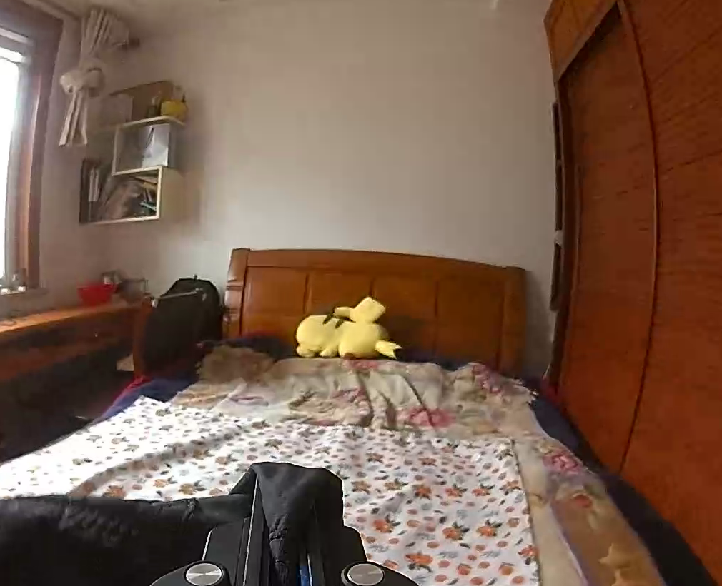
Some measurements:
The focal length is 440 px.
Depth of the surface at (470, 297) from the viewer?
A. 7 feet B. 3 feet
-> A
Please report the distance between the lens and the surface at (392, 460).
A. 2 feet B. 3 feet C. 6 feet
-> B
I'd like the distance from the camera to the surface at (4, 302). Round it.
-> 5 feet
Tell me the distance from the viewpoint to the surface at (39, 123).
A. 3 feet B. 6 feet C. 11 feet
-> B
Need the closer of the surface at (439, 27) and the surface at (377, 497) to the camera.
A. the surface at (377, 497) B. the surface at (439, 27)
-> A
